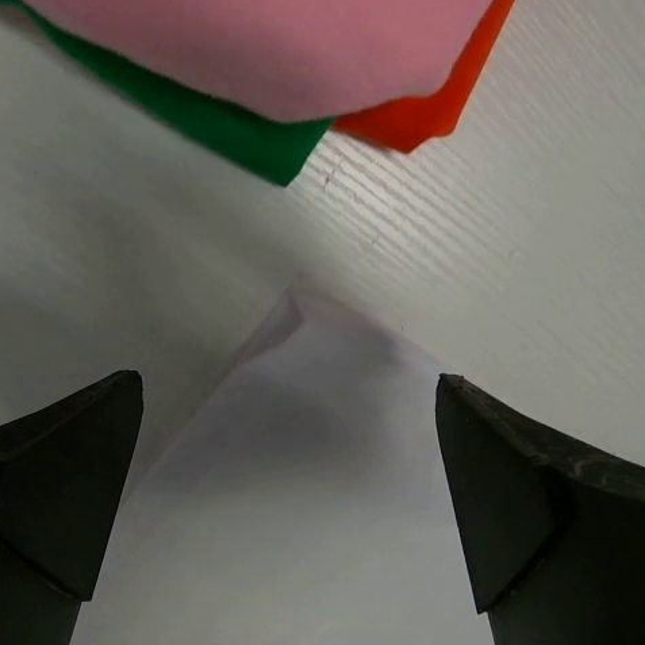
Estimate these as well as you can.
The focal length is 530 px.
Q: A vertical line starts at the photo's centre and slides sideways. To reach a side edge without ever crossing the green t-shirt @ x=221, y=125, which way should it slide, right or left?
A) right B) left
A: A
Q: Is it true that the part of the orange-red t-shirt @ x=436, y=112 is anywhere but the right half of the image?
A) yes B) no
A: B
